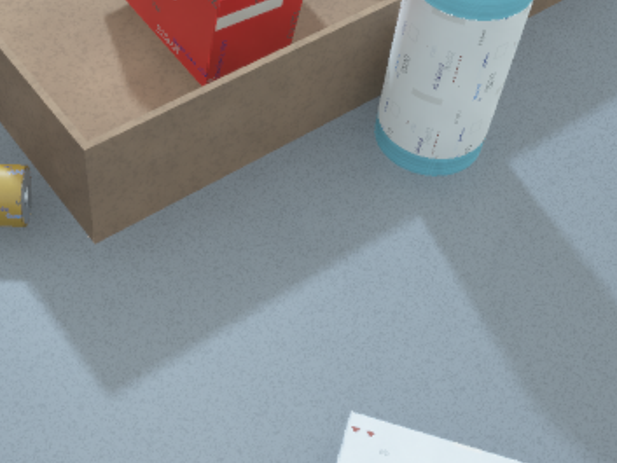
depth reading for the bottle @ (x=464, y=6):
490mm.
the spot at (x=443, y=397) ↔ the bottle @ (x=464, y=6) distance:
188mm.
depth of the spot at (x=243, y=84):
523mm.
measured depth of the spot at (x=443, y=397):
501mm.
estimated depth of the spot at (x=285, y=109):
565mm.
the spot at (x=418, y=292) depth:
537mm.
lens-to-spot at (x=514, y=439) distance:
491mm.
